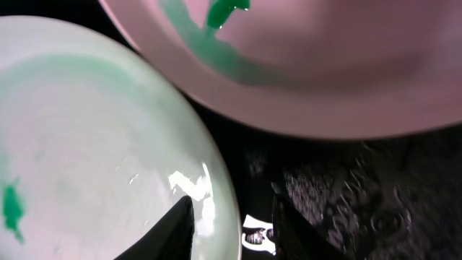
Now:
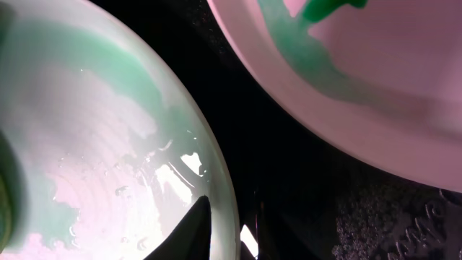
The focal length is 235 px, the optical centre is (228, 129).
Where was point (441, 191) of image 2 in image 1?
[364, 142]
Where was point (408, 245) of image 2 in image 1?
[350, 194]
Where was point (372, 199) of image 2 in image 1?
[312, 160]
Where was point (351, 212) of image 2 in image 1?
[297, 175]
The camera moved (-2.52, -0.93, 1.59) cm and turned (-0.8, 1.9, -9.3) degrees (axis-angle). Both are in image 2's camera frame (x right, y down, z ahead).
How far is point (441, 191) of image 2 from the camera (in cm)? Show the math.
Match in image 1: (364, 142)
Lens distortion: small
With the camera's turn undone = (364, 142) rotated by (0.8, -1.9, 9.3) degrees = (350, 159)
Parallax in x = 350 - 441 = -91 px
Pixels from centre = 350 - 228 = 122 px
Depth = (focal length · move right - pixels from centre · move ahead) / parallax = (235 · (-2.52) - 122 · 1.59) / (-91) = (-592.2 - 193.98) / (-91) = -786.18 / (-91) = 8.6 cm
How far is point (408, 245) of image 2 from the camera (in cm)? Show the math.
Match in image 1: (350, 194)
Lens distortion: small
With the camera's turn undone = (350, 194) rotated by (0.8, -1.9, 9.3) degrees = (328, 207)
Parallax in x = 328 - 408 = -80 px
Pixels from centre = 328 - 228 = 100 px
Depth = (focal length · move right - pixels from centre · move ahead) / parallax = (235 · (-2.52) - 100 · 1.59) / (-80) = (-592.2 - 159) / (-80) = -751.2 / (-80) = 9.4 cm
